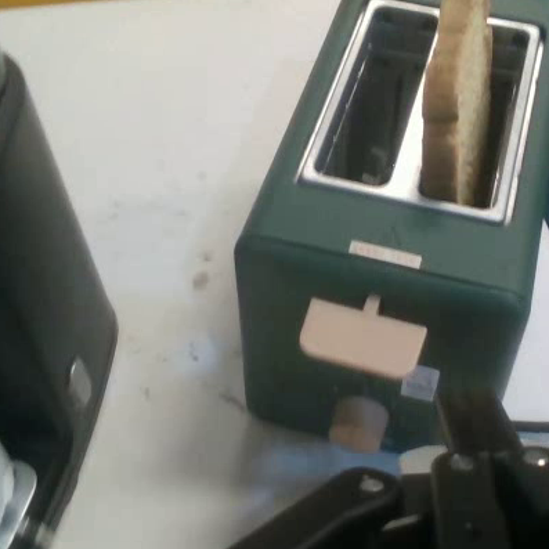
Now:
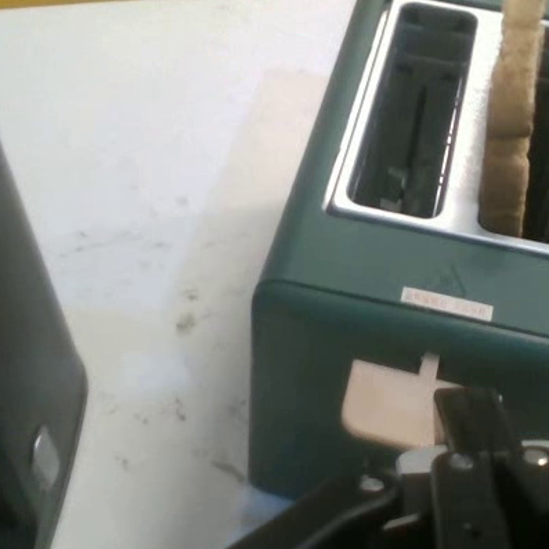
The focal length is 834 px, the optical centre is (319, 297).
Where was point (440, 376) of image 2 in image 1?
[380, 313]
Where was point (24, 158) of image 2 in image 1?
[67, 139]
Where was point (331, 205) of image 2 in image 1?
[301, 176]
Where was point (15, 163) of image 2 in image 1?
[60, 144]
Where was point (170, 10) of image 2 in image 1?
[198, 6]
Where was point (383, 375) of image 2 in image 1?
[334, 310]
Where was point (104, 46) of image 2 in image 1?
[138, 39]
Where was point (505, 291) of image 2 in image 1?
[435, 245]
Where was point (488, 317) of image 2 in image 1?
[417, 265]
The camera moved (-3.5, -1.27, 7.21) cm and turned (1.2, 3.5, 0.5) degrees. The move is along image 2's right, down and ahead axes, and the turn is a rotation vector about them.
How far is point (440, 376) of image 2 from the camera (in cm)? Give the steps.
In image 1: (380, 313)
Lens distortion: small
Without the rotation = (380, 313) rotated by (-1.2, -3.5, -0.5) degrees = (329, 330)
Shift in x = 329 - 440 = -111 px
Pixels from centre = 329 - 319 = 10 px
Depth = (focal length * move right - pixels from centre * move ahead) / shift = (834 * (-3.5) - 10 * 7.21) / (-111) = (-2919 - 72.1) / (-111) = -2991.1 / (-111) = 26.9 cm
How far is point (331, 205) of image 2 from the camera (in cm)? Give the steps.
In image 1: (301, 176)
Lens distortion: small
Without the rotation = (301, 176) rotated by (-1.2, -3.5, -0.5) degrees = (249, 194)
Shift in x = 249 - 331 = -82 px
Pixels from centre = 249 - 319 = -70 px
Depth = (focal length * move right - pixels from centre * move ahead) / shift = (834 * (-3.5) - (-70) * 7.21) / (-82) = (-2919 - (-504.7)) / (-82) = -2414.3 / (-82) = 29.4 cm
